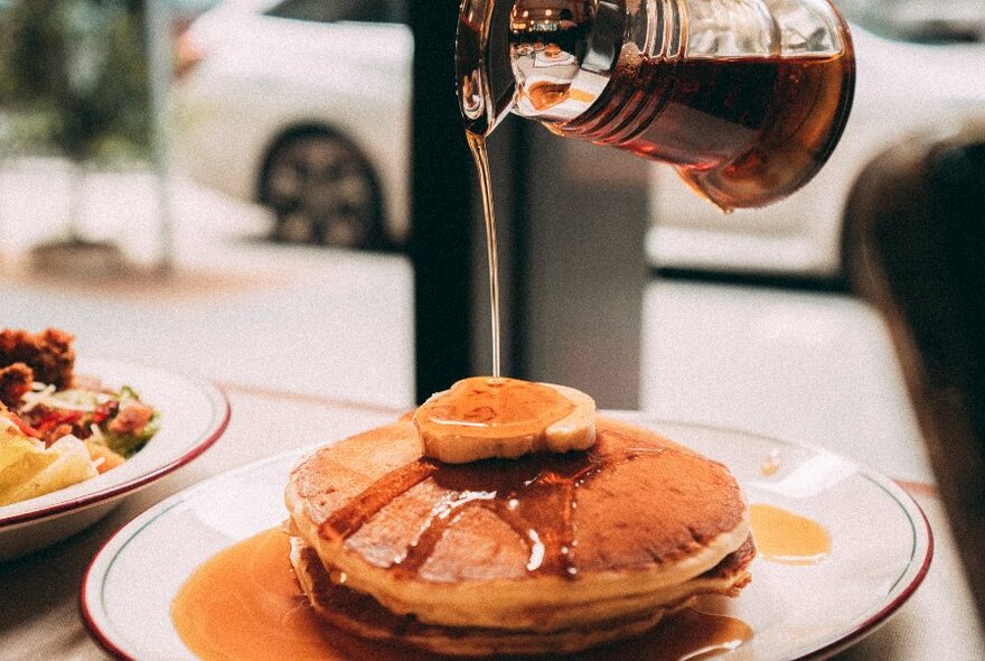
larger_object the pat of butter vs the golden brown pancake at x=517, y=538:
The golden brown pancake.
